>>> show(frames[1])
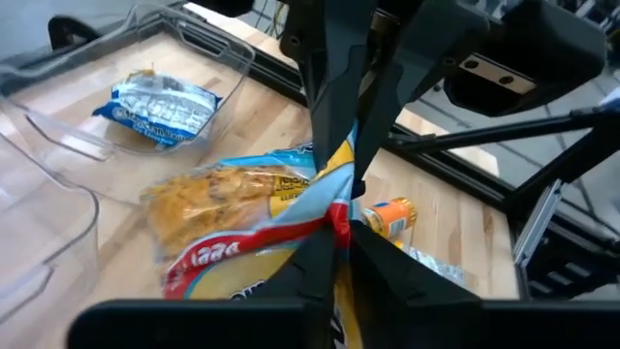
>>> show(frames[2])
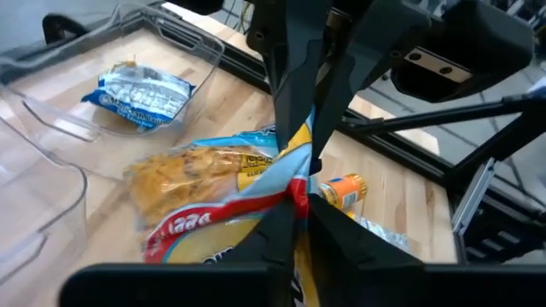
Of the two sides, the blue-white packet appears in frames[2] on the left.
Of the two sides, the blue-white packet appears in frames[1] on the left.
